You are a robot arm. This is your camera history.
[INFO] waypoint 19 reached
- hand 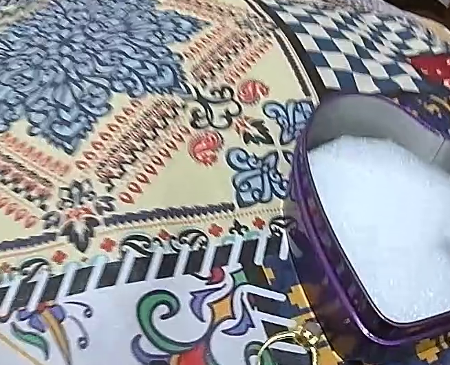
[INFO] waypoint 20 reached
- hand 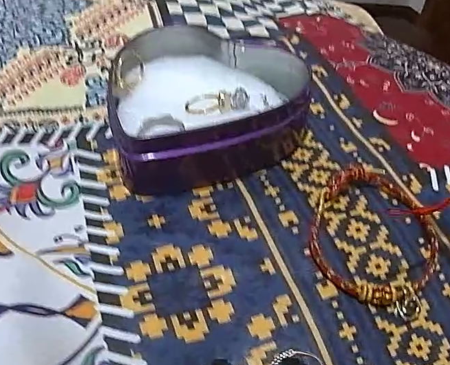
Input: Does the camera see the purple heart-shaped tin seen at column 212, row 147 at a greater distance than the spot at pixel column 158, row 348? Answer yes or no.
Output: Yes.
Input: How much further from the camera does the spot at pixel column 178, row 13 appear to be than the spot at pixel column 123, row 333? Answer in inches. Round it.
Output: 6 inches.
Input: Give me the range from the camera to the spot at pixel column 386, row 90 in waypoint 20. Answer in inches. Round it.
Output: 10 inches.
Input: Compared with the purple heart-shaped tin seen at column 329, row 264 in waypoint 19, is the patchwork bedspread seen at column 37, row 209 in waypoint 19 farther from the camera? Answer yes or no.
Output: Yes.
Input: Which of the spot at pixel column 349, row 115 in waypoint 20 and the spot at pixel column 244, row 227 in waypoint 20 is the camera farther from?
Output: The spot at pixel column 349, row 115 in waypoint 20.
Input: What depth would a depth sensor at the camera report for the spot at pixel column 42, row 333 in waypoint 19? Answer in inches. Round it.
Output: 5 inches.
